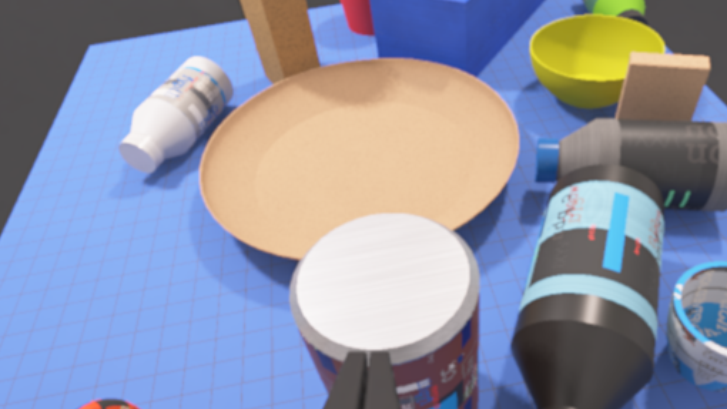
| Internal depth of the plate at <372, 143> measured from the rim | 23 mm |
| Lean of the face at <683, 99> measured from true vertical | 0 deg |
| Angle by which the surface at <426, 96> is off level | 27 deg |
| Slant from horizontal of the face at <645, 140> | 19 deg |
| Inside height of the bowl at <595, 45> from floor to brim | 41 mm |
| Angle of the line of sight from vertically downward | 48 deg |
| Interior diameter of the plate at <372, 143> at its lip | 232 mm |
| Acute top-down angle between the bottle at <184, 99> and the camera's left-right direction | 70 deg |
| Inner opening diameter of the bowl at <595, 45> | 100 mm |
